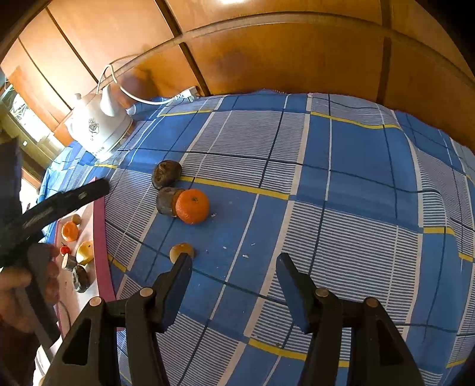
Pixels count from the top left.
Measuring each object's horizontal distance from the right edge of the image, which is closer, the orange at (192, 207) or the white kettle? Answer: The orange.
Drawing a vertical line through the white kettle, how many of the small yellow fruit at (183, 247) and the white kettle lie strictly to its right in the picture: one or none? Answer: One.
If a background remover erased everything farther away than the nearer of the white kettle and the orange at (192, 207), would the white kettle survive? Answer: No.
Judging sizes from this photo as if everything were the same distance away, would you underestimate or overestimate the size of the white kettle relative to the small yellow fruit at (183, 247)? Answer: Underestimate.
